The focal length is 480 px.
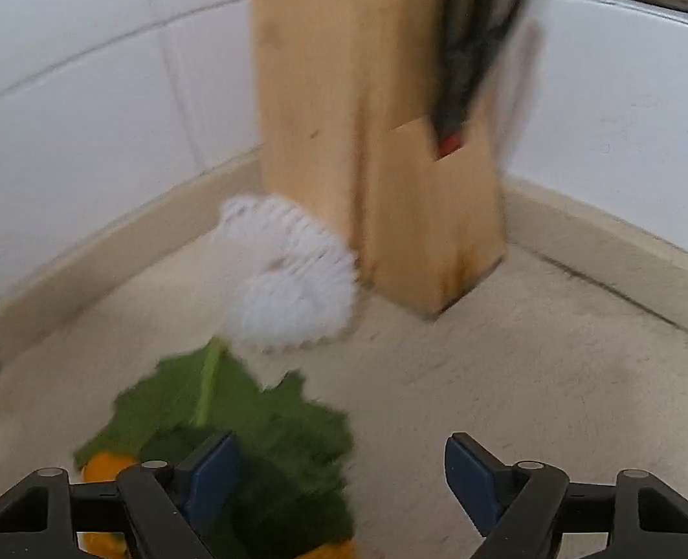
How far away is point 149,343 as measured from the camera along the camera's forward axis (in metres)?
0.299

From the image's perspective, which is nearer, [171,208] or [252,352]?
[252,352]

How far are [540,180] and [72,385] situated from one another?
1.126 ft

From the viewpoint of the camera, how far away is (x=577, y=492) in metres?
0.079

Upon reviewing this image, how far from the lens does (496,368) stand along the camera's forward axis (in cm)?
25.1

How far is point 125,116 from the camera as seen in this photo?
1.053 feet

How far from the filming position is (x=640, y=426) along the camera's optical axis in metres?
0.206

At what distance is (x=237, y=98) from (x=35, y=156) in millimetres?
172

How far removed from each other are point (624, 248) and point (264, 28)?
25.4 centimetres

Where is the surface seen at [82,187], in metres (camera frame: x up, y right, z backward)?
(0.073, -0.195, -0.320)

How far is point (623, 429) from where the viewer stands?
0.207 meters

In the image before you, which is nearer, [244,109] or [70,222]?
[70,222]

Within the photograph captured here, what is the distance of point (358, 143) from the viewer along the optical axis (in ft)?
0.839

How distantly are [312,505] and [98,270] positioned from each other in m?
0.260

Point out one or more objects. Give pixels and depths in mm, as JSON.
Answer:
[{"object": "green leaf", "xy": [243, 410], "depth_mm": 239}, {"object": "wooden knife block", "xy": [365, 151], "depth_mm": 257}, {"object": "pale counter", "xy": [572, 383], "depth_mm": 235}]

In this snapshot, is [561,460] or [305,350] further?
[305,350]

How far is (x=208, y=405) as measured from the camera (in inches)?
9.50

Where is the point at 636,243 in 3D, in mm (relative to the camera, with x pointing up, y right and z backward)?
(26, 179, -257)
